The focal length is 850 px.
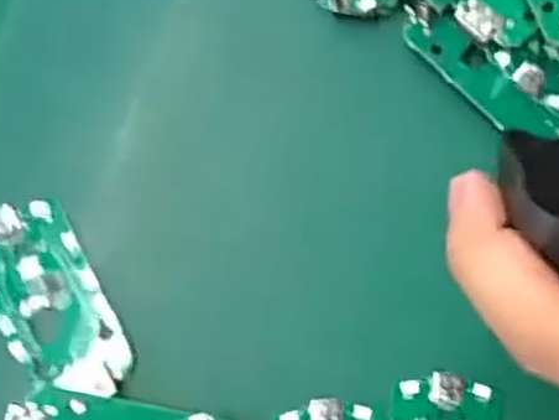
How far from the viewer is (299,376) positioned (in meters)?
0.253

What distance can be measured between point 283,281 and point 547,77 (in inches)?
4.15

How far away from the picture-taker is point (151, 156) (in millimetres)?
290

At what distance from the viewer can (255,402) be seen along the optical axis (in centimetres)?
24.9

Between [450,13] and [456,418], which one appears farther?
[450,13]

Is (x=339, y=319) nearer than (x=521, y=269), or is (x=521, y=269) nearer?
(x=521, y=269)

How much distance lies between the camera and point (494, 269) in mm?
178

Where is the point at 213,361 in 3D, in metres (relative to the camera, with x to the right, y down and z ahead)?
(-0.019, 0.045, 0.257)

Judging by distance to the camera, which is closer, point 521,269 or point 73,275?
point 521,269

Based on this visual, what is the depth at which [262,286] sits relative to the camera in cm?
27.2

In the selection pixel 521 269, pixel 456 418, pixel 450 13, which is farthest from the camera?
pixel 450 13

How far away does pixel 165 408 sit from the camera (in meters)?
0.245

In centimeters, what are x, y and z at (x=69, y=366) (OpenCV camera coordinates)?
(-5.9, 4.5, 25.1)

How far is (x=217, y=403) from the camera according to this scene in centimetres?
25.0

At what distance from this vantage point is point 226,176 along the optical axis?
0.948ft

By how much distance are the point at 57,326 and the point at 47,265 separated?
19 millimetres

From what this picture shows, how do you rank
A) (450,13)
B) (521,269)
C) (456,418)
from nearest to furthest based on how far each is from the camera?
1. (521,269)
2. (456,418)
3. (450,13)

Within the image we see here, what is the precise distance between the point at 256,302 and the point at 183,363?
30 mm

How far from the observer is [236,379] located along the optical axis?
254 millimetres

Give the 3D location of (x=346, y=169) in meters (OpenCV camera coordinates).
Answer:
(0.023, -0.014, 0.288)

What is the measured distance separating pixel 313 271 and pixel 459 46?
85 millimetres
